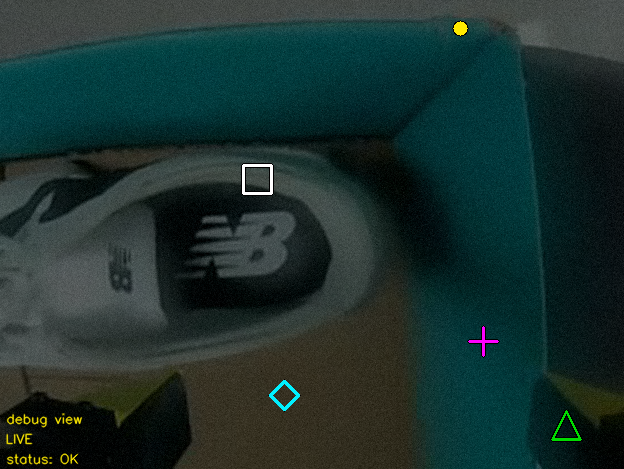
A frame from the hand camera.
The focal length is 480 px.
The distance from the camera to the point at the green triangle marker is 8.6 cm.
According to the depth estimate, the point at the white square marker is 18.1 cm from the camera.
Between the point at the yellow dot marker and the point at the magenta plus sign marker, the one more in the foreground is the point at the yellow dot marker.
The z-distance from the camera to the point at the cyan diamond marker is 27.4 cm.
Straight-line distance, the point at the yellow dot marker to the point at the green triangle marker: 10.9 cm.
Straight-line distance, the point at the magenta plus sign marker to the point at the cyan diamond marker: 14.4 cm.
